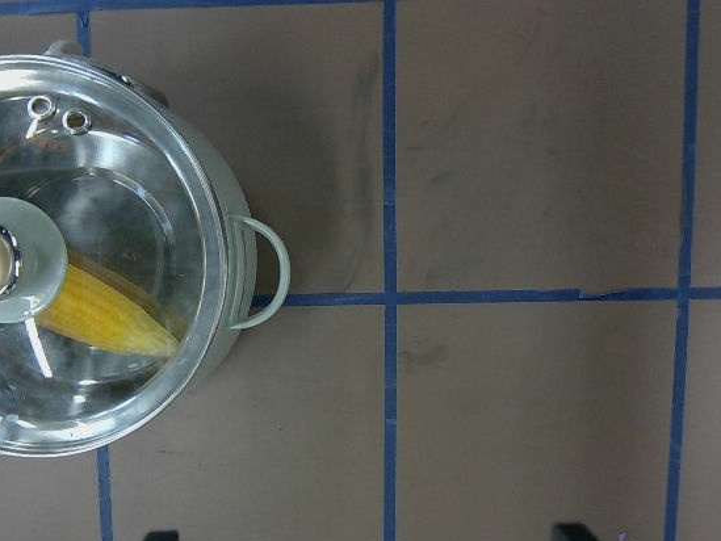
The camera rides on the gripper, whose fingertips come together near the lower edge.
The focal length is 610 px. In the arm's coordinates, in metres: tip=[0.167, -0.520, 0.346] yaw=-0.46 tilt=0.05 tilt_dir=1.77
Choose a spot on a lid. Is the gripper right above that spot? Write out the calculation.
Lid: at (59, 265)
Where the gripper would land: (344, 363)
Error right in the image ≈ -0.154 m
Error up in the image ≈ 0.079 m
Image right, in the arm's axes = (cos(yaw), sin(yaw)) = (cos(-0.46), sin(-0.46)) = (0.896, -0.444)
Image up, in the arm's axes = (-sin(yaw), cos(yaw)) = (0.444, 0.896)
Move = error right × image right + error up × image up = -0.154 × (0.896, -0.444) + 0.079 × (0.444, 0.896) = (-0.103, 0.139) m
Goal = tip + move = (0.167, -0.520) + (-0.103, 0.139) = (0.064, -0.381) m
Distance to move = √((-0.103)² + 0.139²) = 0.173 m
Lined up (within 0.02 m)? 0.173 ≥ 0.02, so no
